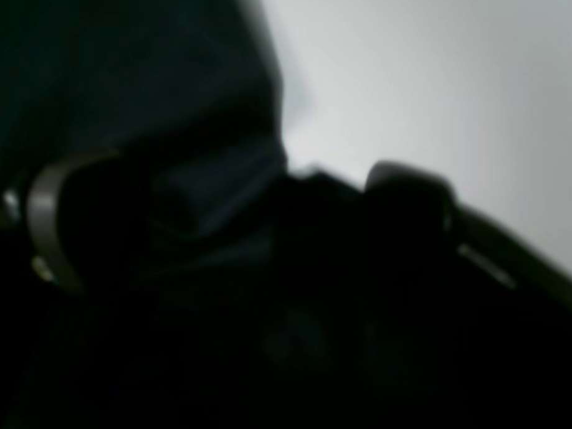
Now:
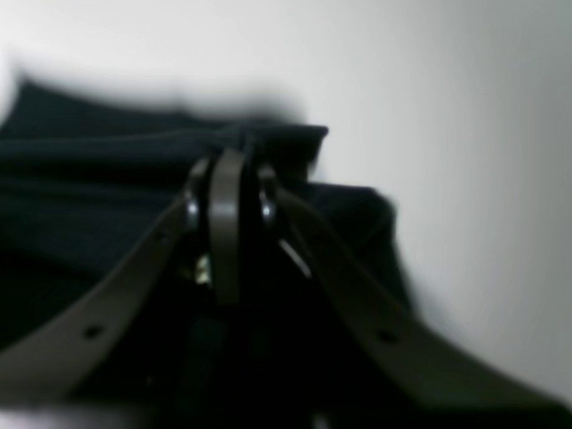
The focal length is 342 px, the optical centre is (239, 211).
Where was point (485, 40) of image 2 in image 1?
out of view
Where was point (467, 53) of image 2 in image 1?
out of view
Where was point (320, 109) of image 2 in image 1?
[358, 154]
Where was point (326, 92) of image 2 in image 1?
[366, 114]
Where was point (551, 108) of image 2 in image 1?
out of view
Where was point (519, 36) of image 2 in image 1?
out of view
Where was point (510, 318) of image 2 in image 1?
out of view
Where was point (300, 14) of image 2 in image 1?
out of view
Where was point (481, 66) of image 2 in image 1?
out of view
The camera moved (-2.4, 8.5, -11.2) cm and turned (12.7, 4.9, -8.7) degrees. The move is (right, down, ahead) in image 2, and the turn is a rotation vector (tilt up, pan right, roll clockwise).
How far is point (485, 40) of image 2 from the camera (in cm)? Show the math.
Same point in image 1: out of view, so can't triangulate
Depth: about 26.9 cm
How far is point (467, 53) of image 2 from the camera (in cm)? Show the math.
Same point in image 1: out of view, so can't triangulate
Depth: about 26.5 cm
